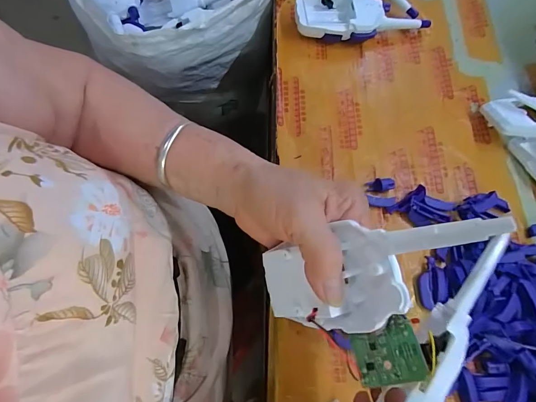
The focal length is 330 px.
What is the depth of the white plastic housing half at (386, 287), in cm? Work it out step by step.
Edges: (273, 313), (514, 222)
True size ≈ 15.2 cm
Size in the image = √((514 − 273)² + (313 − 222)²) = 258 px
Depth = focal length × true size ÷ size in the image = 330 × 15.2 ÷ 258 = 19.4 cm
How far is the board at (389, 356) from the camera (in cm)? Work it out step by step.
Edges: (393, 315), (416, 384)
True size ≈ 4.3 cm
Size in the image = √((416 − 393)² + (384 − 315)²) = 73 px
Depth = focal length × true size ÷ size in the image = 330 × 4.3 ÷ 73 = 19.4 cm
